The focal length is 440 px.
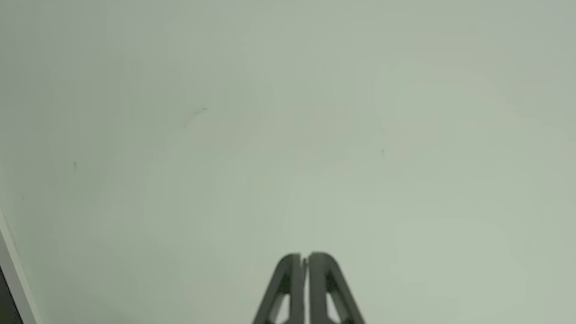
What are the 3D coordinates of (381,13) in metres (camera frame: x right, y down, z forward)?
(0.107, -0.168, 0.534)

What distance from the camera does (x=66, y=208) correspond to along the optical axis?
63.1cm

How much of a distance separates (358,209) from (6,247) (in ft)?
1.726

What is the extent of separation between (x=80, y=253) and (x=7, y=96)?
0.786ft

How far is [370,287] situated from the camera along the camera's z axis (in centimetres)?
66.6

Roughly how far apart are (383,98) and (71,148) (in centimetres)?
41.3

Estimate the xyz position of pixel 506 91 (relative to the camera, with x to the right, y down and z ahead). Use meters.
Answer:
(0.271, -0.087, 0.559)

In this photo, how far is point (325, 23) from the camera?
1.767ft

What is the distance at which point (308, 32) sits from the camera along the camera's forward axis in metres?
0.542

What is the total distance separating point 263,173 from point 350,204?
130mm

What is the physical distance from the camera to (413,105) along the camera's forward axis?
0.568 meters

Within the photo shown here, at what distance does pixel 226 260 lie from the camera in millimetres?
656

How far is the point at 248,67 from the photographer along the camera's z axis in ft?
1.831

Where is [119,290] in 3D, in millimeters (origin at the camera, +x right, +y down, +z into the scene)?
(-268, 203, 681)

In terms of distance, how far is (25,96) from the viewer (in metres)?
0.577

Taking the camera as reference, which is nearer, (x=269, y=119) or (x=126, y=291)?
(x=269, y=119)

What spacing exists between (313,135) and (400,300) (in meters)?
0.304

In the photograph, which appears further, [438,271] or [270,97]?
[438,271]

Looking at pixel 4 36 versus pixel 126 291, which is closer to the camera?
pixel 4 36

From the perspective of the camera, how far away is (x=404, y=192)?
61.0 centimetres

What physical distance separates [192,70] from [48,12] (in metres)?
0.177
